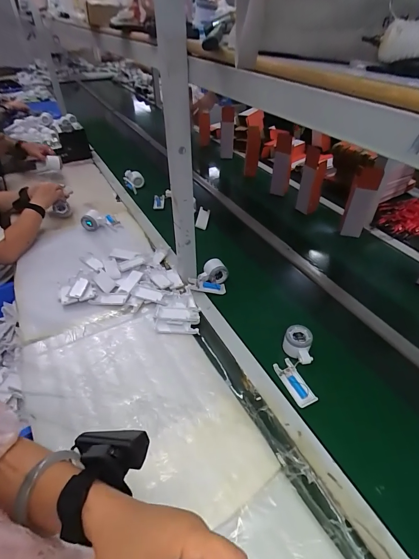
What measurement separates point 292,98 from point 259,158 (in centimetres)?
121.1

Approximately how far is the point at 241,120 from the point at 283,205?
79.1cm

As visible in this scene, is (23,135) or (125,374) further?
(23,135)

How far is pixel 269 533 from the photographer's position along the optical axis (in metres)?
0.46

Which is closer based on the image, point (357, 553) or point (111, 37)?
point (357, 553)

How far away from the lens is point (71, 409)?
0.61 meters

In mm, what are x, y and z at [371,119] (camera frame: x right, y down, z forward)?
(152, -150, 293)

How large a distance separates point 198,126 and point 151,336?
59.75 inches

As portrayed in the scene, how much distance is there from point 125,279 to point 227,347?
0.35 metres

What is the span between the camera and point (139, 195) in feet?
4.24

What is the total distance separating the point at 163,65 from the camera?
580 millimetres

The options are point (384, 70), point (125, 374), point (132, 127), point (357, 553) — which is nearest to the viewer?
point (384, 70)

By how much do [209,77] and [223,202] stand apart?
2.272ft

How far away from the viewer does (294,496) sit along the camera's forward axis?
49.6cm

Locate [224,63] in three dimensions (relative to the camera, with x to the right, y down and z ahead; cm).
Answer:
(2.2, -32.4, 47.0)

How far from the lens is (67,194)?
1.18 metres

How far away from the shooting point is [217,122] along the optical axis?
171.9 centimetres

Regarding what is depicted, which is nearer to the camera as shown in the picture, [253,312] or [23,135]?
[253,312]

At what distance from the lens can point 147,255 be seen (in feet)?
3.01

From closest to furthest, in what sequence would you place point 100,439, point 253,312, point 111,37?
point 100,439 → point 111,37 → point 253,312

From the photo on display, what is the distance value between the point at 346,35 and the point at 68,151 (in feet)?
4.66

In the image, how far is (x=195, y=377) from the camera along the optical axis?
0.65 m

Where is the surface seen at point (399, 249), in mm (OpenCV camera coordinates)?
(632, -98, 1038)
